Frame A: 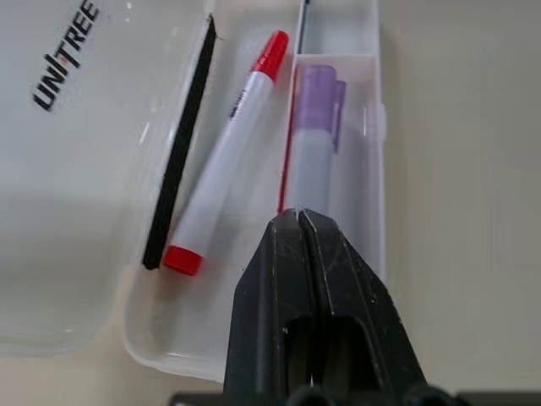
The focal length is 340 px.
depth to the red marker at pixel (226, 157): 139 mm.
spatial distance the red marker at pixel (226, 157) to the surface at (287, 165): 27 mm.
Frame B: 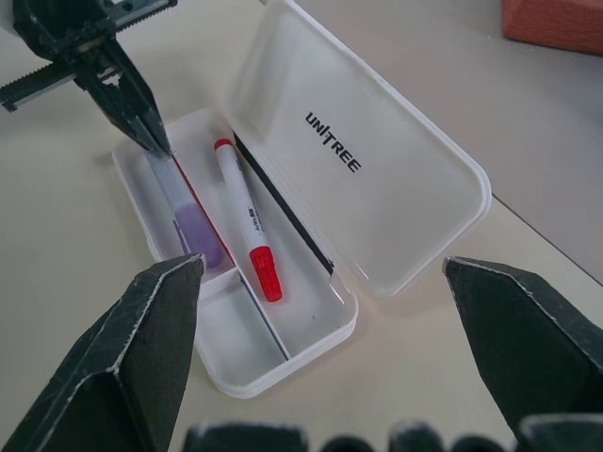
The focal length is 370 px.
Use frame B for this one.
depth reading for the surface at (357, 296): 214 mm.
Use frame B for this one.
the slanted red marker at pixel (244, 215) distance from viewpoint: 234 mm.
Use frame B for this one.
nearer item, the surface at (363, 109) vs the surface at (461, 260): The surface at (461, 260).
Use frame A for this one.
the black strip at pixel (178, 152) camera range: 144 mm.
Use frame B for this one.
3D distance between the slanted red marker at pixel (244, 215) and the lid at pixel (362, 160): 80 mm.
